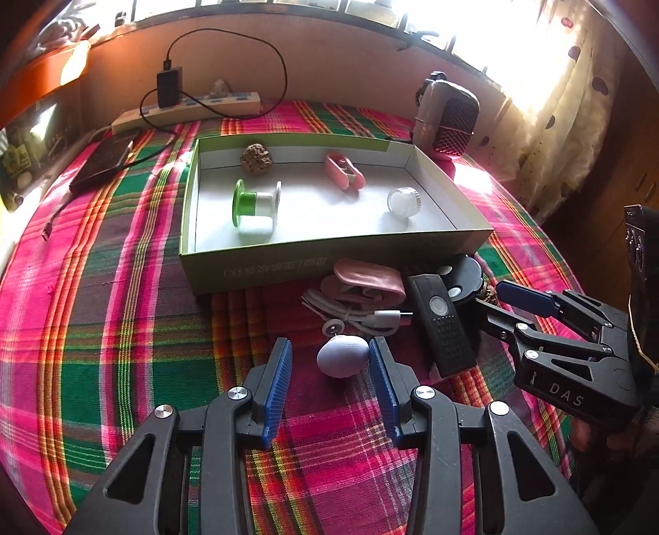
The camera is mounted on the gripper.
Check which of the walnut seen at (256, 159) and the green box seen at (330, 255) is farther from the camera.
A. the walnut
B. the green box
Answer: A.
Estimate the real-world distance between the plaid cloth seen at (124, 329) and the green spool seen at (250, 203).
A. 312 mm
B. 115 mm
C. 190 mm
Answer: B.
In this photo, does the plaid cloth seen at (124, 329) lie less than 50 mm from the point the shot was taken from?
A. Yes
B. No
Answer: B.
